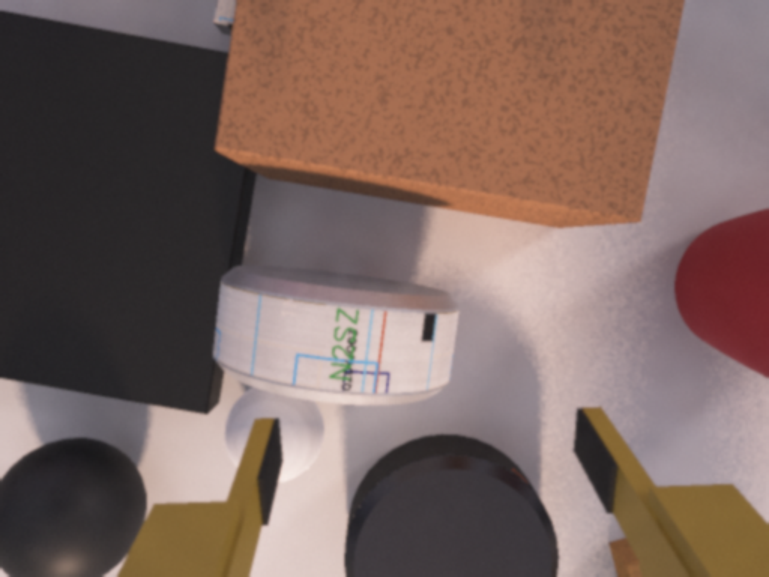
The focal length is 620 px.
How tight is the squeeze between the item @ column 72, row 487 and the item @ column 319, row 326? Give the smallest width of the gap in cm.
6.4
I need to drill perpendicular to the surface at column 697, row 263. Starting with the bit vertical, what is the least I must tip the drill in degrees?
83
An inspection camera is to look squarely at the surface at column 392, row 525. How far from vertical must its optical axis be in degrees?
0
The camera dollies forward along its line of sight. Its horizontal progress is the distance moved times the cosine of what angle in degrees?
86
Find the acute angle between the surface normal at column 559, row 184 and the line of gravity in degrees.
0
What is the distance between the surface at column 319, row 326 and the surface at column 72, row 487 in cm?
11.9
